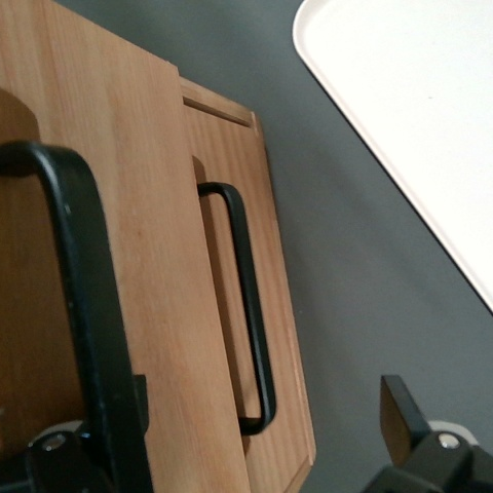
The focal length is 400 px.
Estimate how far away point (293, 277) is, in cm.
38.4
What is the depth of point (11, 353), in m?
0.13
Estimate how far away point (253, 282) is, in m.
0.26
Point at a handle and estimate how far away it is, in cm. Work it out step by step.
Position in the image: (85, 298)
Opposite edges: (25, 142), (143, 443)
Apparent span = sqrt((143 - 25)^2 + (443 - 142)^2) = 323 px
True span: about 9.6 cm
Depth = focal length * true span / apparent span = 400 * 9.6 / 323 = 11.9 cm
